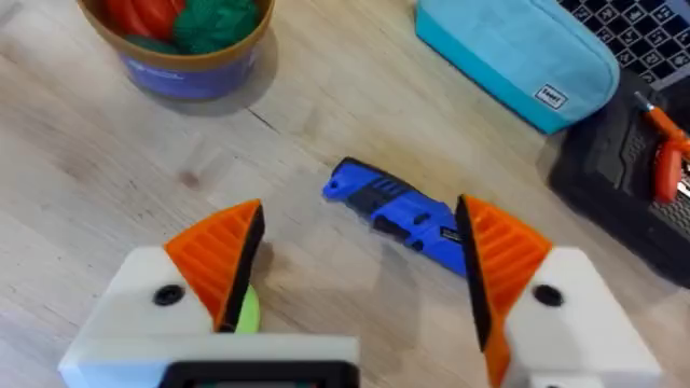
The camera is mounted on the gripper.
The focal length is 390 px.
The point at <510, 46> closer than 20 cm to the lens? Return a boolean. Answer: false
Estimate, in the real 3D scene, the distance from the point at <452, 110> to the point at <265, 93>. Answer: 20.3 cm
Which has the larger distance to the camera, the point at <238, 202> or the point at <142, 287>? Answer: the point at <238, 202>
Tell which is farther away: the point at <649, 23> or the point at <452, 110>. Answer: the point at <649, 23>
